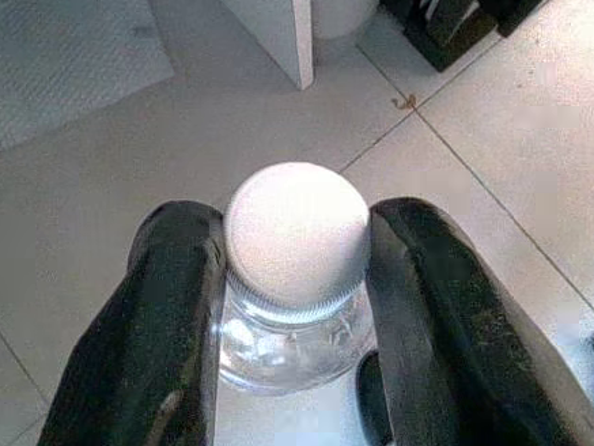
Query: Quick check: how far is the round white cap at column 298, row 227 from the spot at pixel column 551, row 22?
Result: 0.708 m.
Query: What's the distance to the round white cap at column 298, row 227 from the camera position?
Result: 0.095 m.
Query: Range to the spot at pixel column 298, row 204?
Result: 0.097 m.
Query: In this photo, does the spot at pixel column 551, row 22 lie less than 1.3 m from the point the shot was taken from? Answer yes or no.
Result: Yes.
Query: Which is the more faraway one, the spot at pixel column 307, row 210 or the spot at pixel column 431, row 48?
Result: The spot at pixel column 431, row 48.
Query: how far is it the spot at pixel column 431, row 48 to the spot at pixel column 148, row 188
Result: 0.376 m.
